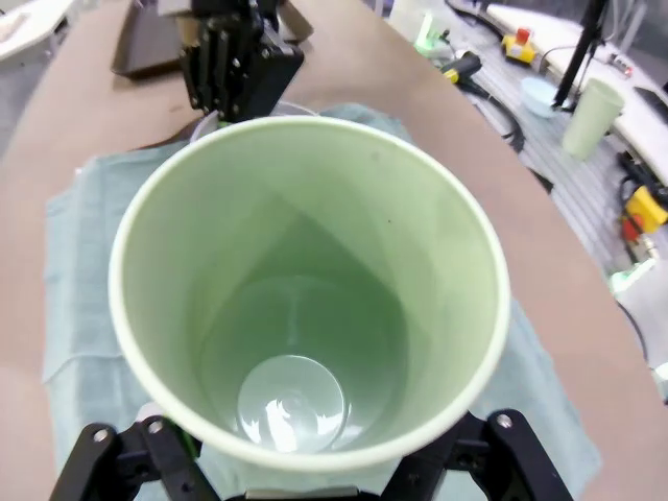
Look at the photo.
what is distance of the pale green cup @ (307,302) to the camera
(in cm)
16.2 cm
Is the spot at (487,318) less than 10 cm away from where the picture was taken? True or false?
true
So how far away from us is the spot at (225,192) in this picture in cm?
11.1 cm
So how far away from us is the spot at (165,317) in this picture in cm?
10.0 cm
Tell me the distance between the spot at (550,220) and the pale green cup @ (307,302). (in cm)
29.7 cm
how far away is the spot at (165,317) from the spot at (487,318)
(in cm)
8.6 cm
